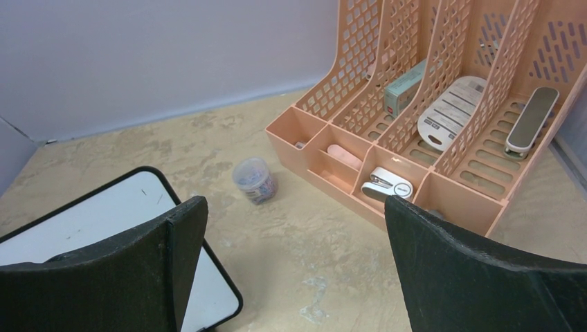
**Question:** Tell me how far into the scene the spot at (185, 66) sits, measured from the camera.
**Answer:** 647 mm

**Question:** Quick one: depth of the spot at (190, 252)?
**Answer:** 124 mm

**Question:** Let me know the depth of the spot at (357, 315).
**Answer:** 358 mm

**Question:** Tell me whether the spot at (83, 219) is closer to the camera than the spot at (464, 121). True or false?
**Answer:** true

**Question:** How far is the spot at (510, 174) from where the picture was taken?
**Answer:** 410 mm

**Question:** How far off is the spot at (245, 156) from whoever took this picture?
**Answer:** 575 mm

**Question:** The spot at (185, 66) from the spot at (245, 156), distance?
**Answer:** 257 mm

